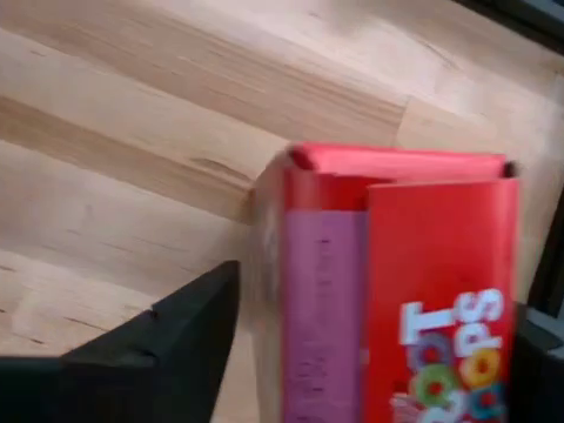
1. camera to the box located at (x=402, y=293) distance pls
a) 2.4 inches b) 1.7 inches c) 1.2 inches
a)
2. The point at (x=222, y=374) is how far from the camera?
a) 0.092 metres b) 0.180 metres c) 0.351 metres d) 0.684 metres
a)
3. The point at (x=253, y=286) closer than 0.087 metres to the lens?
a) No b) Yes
a)
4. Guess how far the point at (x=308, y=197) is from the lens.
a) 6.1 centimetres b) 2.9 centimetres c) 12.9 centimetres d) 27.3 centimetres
a)
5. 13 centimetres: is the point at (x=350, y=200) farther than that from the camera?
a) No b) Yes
a)
